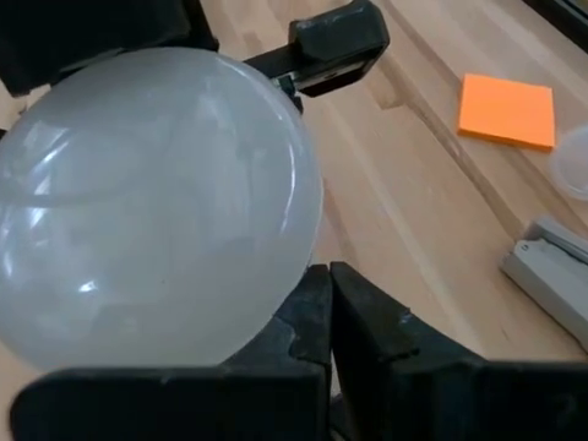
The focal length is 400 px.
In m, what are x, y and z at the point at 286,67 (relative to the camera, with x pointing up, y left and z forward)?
(0.062, 0.003, 0.162)

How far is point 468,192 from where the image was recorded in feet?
0.999

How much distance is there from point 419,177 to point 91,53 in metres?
0.257

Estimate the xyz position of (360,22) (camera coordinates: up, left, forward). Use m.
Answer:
(0.073, -0.025, 0.147)

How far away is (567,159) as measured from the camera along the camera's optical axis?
296 millimetres

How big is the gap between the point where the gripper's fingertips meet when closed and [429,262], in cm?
18.4

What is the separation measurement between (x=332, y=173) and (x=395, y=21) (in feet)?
0.740

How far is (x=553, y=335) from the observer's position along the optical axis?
244 millimetres

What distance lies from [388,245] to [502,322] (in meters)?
0.085

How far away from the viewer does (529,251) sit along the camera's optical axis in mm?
247

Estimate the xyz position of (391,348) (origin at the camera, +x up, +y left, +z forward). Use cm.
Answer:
(-2.0, -1.5, 6.3)

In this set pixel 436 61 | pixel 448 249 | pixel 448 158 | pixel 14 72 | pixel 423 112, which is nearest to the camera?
pixel 14 72

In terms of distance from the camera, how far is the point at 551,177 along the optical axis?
312 millimetres

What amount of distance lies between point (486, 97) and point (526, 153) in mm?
64

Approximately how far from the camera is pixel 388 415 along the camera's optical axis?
0.199ft

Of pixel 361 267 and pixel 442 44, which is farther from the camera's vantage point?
pixel 442 44

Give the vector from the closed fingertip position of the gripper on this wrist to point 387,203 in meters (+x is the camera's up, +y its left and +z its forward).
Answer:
(0.031, -0.060, 0.191)

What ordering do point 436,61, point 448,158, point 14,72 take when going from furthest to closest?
point 436,61
point 448,158
point 14,72

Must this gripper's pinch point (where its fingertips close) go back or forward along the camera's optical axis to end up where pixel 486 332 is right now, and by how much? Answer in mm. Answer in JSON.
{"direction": "forward", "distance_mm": 137}

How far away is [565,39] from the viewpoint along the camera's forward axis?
0.409m

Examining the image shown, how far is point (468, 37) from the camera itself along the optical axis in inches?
16.27

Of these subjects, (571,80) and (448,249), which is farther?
(571,80)

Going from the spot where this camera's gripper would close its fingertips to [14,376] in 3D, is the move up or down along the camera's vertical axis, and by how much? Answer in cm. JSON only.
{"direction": "down", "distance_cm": 7.5}

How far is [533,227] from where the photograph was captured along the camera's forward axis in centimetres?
25.4

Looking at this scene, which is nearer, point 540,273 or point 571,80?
point 540,273

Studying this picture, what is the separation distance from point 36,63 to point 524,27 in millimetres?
474
